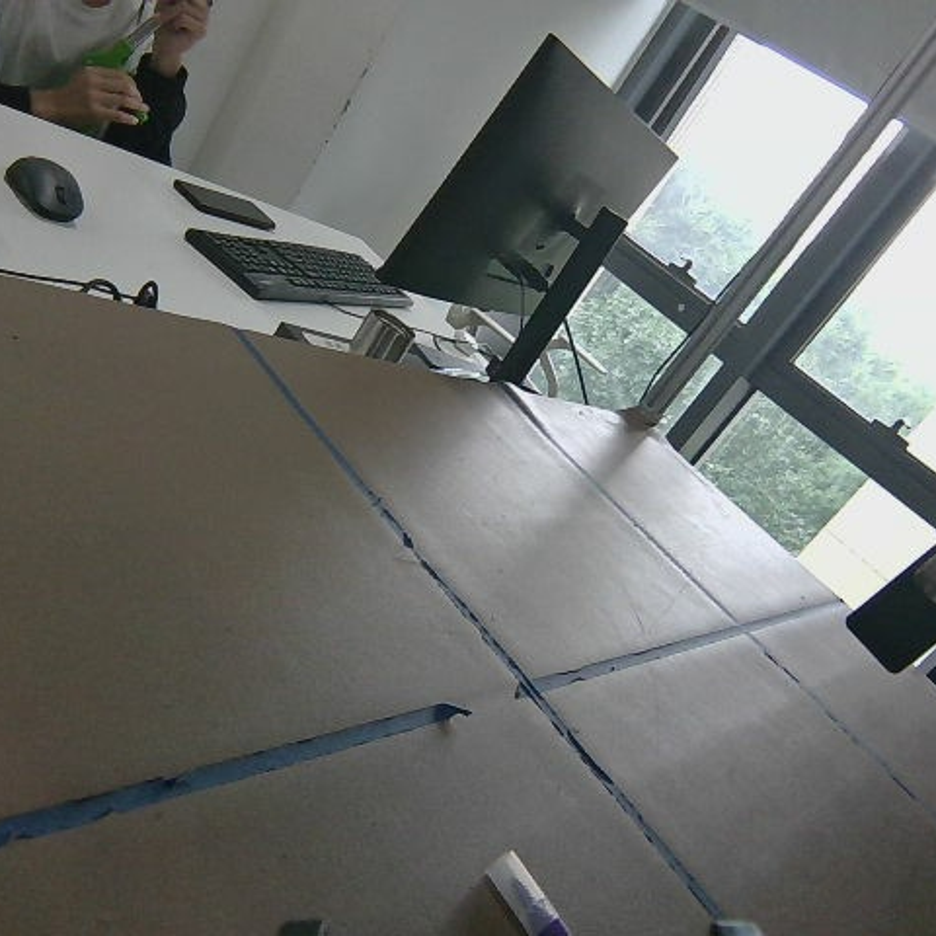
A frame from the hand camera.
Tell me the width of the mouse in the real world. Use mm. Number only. 87
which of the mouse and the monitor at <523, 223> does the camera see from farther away monitor
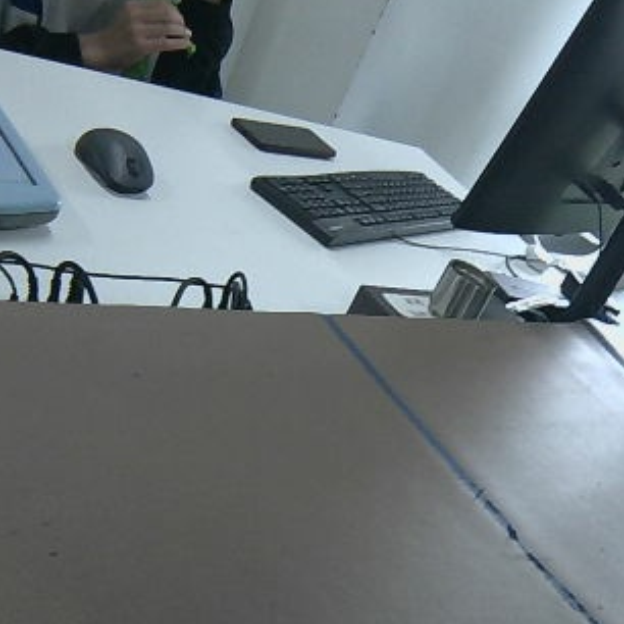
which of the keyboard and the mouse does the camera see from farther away keyboard
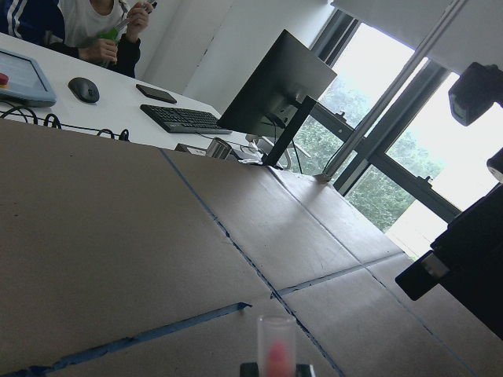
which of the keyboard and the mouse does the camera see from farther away keyboard
